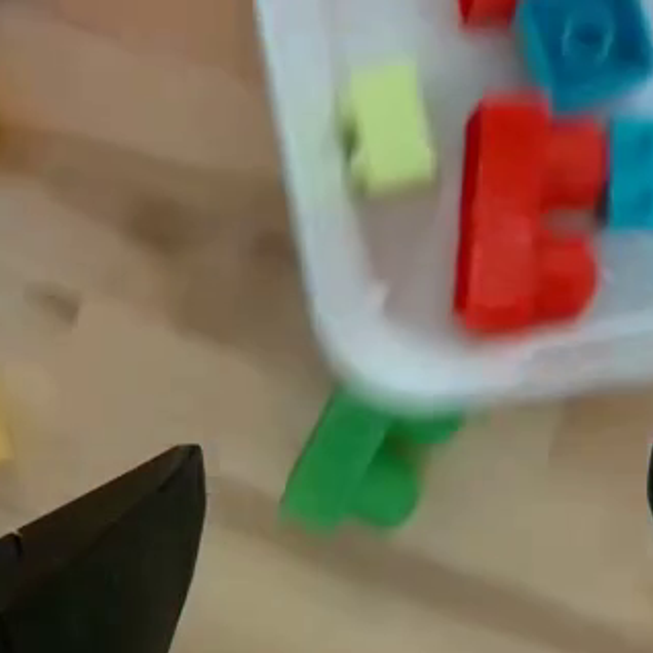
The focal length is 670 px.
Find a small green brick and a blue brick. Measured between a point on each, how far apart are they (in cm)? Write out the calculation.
Small green brick: at (387, 122), depth ≈ 18.5 cm
Blue brick: at (586, 40), depth ≈ 18.6 cm
Difference across the image ≈ 6.0 cm
Depth difference = 18.6 − 18.5 = 0.1 cm
Distance = √(difference across the image² + depth difference²) = √(6.0² + 0.1²) = 6.0 cm
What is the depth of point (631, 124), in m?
0.185
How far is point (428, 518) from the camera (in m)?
0.235
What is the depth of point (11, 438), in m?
0.250
